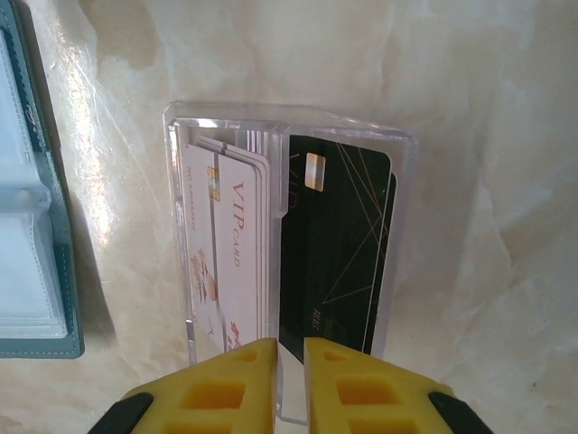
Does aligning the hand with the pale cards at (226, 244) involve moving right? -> No.
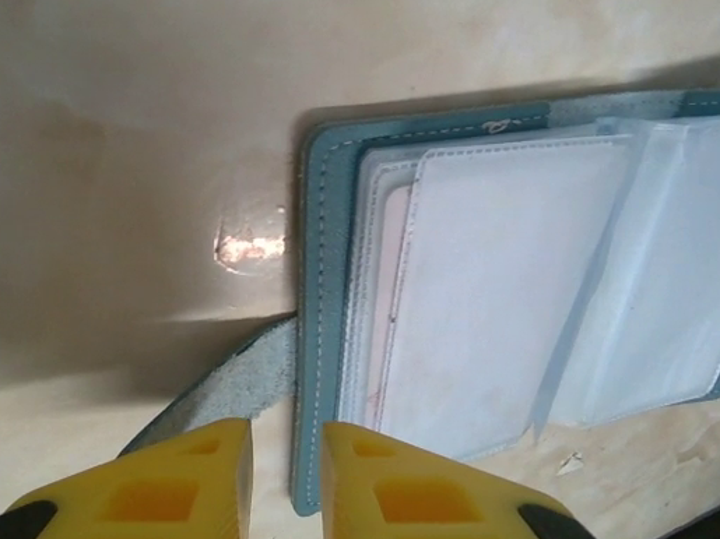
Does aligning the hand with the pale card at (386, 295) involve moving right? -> Yes.
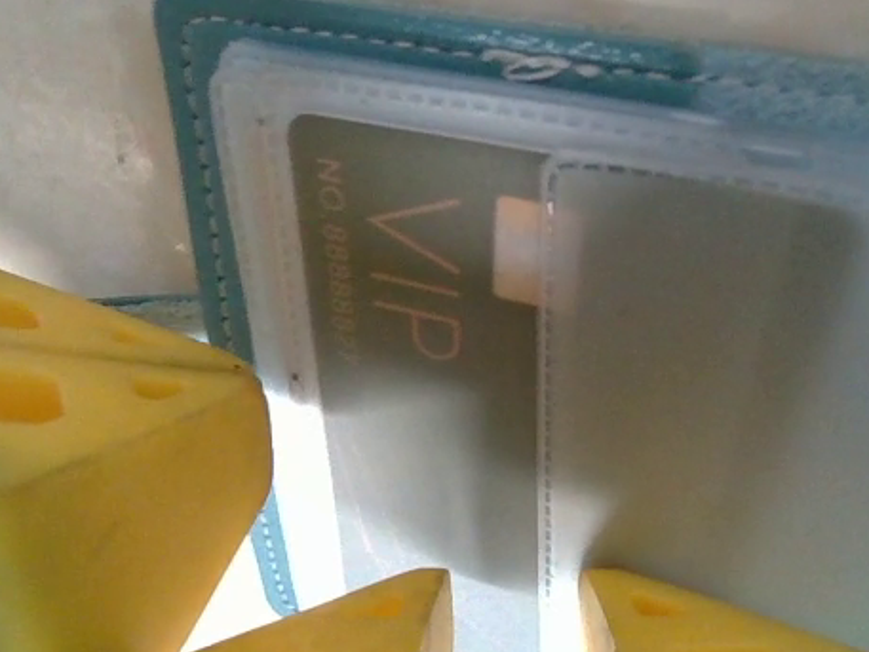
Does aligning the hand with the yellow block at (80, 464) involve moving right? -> No.
